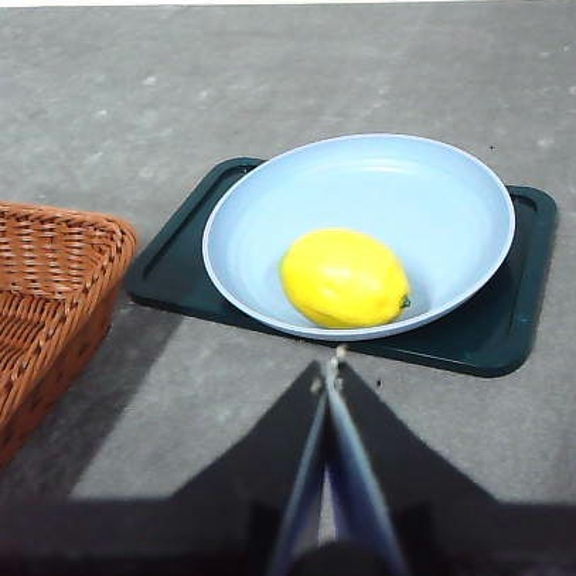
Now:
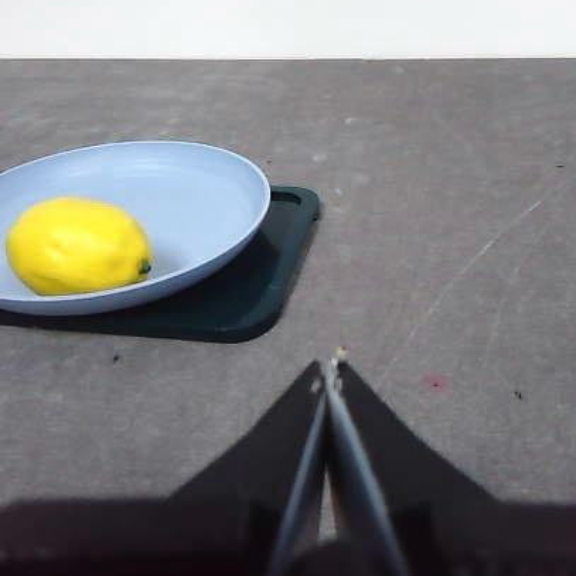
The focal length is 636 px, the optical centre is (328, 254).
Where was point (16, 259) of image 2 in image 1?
[291, 290]
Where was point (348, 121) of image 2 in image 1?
[573, 90]
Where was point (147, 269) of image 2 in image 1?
[408, 304]
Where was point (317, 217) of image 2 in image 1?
[554, 226]
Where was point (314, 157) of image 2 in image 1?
[541, 142]
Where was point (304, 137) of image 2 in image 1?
[526, 114]
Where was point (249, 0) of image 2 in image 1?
out of view
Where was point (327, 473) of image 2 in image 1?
on the gripper
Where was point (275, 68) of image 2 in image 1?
[481, 14]
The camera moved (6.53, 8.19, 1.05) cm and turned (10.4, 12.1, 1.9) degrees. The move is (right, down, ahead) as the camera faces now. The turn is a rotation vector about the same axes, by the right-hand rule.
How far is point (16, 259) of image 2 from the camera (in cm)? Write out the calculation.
In image 1: (291, 290)
Lens distortion: small
With the camera's turn undone = (291, 290) rotated by (-10.4, -12.1, -1.9) degrees = (152, 416)
Shift in y = 416 - 259 = 157 px
Pixels from centre = 416 - 254 = 162 px
Depth = (focal length * move down - pixels from centre * move ahead) / shift = (636 * 8.19 - 162 * 1.05) / 157 = (5208.84 - 170.1) / 157 = 5038.74 / 157 = 32.1 cm
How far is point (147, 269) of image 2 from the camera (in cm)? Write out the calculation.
In image 1: (408, 304)
Lens distortion: small
With the camera's turn undone = (408, 304) rotated by (-10.4, -12.1, -1.9) degrees = (277, 423)
Shift in y = 423 - 269 = 154 px
Pixels from centre = 423 - 254 = 169 px
Depth = (focal length * move down - pixels from centre * move ahead) / shift = (636 * 8.19 - 169 * 1.05) / 154 = (5208.84 - 177.45) / 154 = 5031.39 / 154 = 32.7 cm
